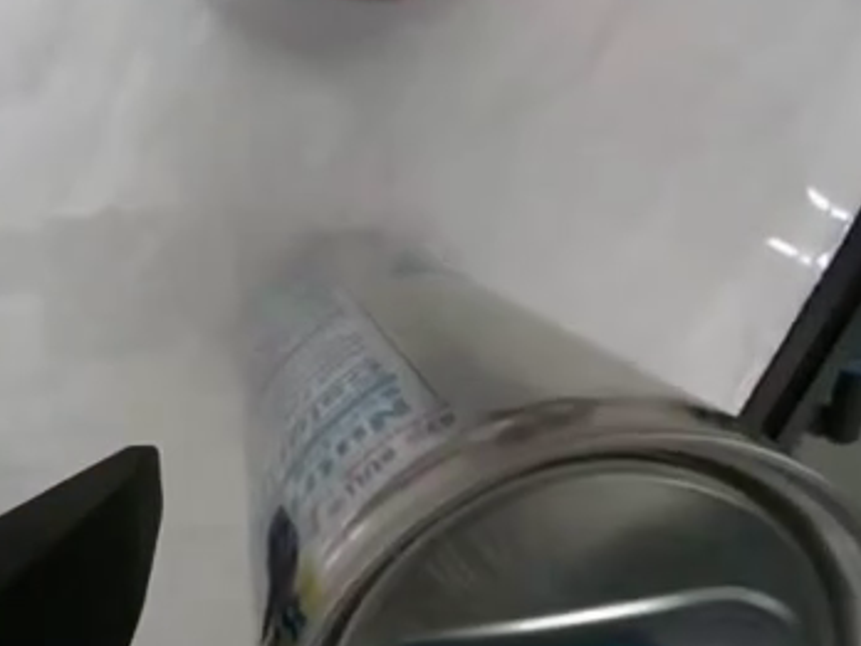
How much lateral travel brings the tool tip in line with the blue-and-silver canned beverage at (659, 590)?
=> 1.7 centimetres right to line up with the blue-and-silver canned beverage at (659, 590).
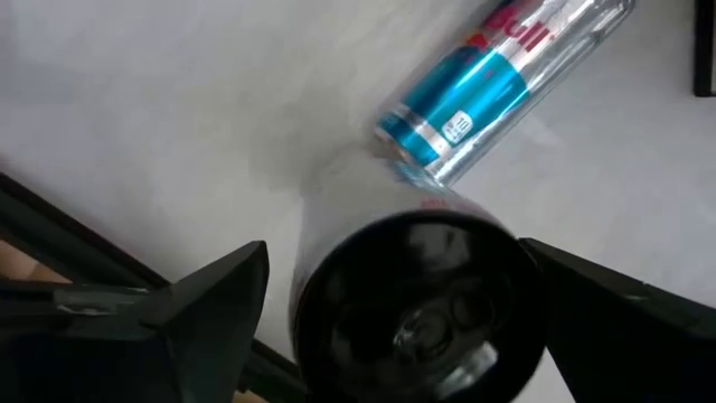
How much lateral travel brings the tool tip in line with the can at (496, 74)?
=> 5.5 centimetres right to line up with the can at (496, 74).
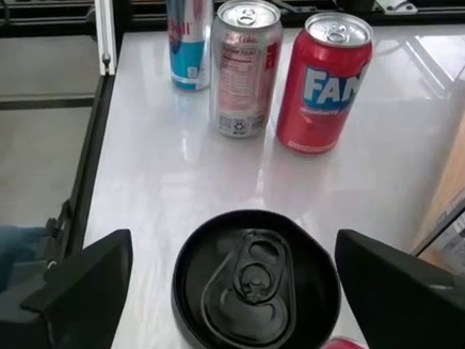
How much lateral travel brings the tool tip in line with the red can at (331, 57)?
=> 9.0 centimetres right to line up with the red can at (331, 57).
